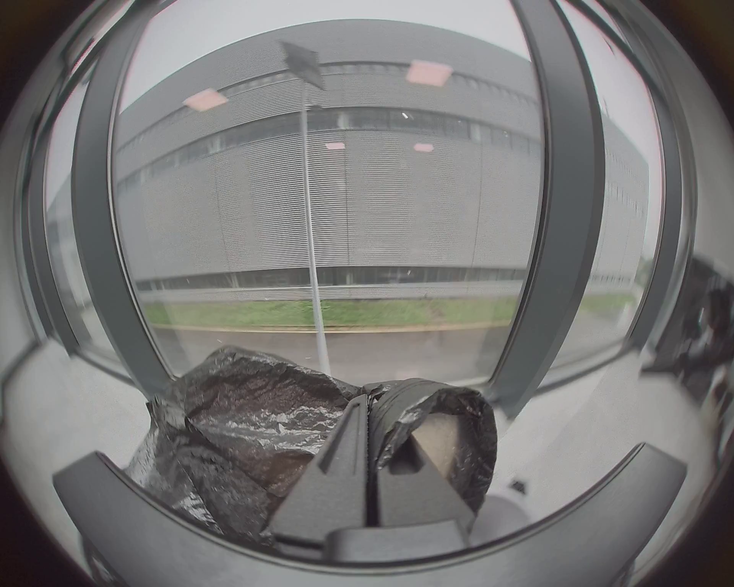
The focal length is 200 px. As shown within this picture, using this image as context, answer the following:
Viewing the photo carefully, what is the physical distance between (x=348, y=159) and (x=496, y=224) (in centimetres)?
42.7

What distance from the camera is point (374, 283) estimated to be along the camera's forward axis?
528mm

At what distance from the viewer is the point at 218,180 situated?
44.5 centimetres

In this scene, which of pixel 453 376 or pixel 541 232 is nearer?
pixel 541 232

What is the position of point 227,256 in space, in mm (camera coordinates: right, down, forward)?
(-400, -108, 489)

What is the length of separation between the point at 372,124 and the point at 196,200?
55.7 cm

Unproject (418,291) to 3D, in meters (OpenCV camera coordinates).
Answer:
(0.144, -0.009, 0.542)

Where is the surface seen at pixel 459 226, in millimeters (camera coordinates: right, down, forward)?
(241, -176, 474)

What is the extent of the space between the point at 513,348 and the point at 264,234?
85.3 centimetres

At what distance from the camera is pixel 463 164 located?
43.9 centimetres

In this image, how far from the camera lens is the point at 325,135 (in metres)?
0.440

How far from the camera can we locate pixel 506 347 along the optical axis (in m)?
0.608

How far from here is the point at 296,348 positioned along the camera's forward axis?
582 millimetres

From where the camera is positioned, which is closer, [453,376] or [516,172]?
[516,172]

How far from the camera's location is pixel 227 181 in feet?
1.464

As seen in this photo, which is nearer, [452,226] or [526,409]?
[452,226]

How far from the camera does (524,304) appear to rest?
1.742ft

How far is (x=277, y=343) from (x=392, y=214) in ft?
1.630

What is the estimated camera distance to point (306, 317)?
0.564 meters

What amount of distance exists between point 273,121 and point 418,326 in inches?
29.83

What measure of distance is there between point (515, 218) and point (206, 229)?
34.98 inches
